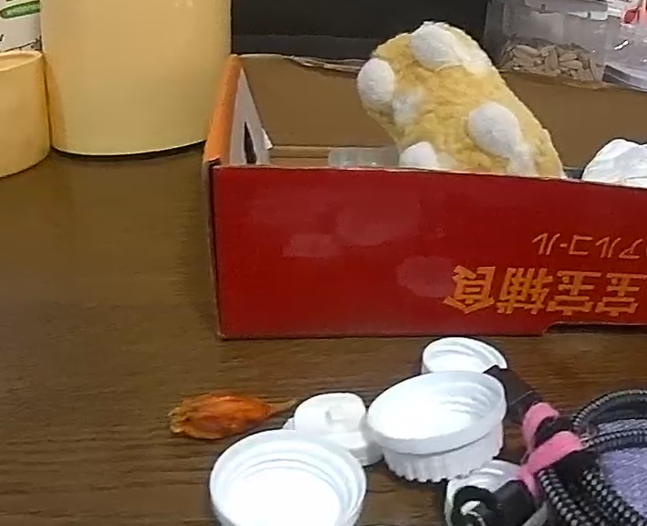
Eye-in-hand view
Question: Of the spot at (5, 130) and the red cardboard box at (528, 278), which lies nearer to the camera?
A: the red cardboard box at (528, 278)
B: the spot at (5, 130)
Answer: A: the red cardboard box at (528, 278)

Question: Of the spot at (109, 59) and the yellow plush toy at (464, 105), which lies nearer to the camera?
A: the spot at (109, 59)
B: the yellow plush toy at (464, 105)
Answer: B: the yellow plush toy at (464, 105)

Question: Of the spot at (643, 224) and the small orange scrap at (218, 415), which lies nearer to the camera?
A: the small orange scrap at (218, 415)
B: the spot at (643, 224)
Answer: A: the small orange scrap at (218, 415)

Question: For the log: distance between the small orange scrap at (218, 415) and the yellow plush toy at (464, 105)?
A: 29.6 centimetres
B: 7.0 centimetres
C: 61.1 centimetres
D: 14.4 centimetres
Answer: D: 14.4 centimetres

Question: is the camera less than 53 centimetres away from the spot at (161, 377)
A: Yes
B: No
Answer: A: Yes

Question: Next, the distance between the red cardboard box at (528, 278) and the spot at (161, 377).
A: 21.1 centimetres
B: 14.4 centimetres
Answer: B: 14.4 centimetres

